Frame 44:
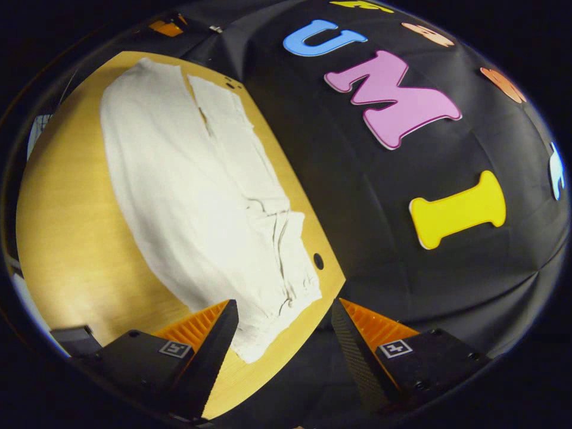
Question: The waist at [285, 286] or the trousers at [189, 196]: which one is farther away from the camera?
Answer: The waist.

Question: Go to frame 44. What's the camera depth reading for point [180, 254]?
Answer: I'd say 23.1cm.

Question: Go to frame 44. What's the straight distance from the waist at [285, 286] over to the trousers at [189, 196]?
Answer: It comes to 27.5cm.

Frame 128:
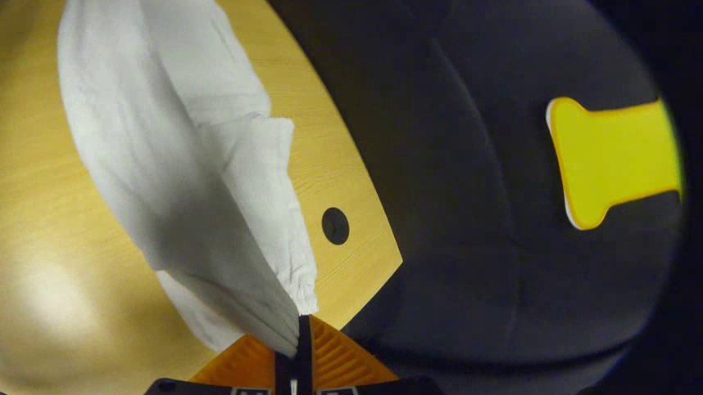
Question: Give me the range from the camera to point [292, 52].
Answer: It's 39.9cm away.

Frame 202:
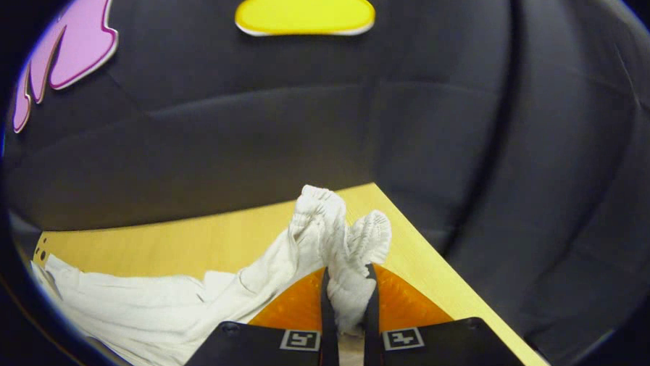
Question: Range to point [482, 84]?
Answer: It's about 31.1cm away.

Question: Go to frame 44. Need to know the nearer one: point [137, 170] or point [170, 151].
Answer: Point [137, 170] is the nearer one.

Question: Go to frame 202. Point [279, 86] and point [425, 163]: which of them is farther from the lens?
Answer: The farther one is point [425, 163].

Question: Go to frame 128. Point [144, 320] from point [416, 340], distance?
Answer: That's roughly 43.9cm.

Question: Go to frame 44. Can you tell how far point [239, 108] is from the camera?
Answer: Approximately 55.7cm.

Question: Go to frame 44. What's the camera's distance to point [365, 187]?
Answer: 51.3cm from the camera.

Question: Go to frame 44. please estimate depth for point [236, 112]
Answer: I'd estimate 52.7cm.

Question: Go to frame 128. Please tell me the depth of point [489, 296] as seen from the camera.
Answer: Somewhere near 34.5cm.

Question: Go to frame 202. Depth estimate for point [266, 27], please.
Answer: 19.8cm or so.

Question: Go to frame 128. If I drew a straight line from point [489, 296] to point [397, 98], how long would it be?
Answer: Somewhere around 36.0cm.

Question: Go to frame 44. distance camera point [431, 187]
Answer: Somewhere near 38.6cm.

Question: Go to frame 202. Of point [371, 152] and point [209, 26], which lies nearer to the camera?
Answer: Point [209, 26] is nearer.

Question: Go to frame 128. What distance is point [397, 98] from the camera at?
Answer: It's about 34.5cm away.

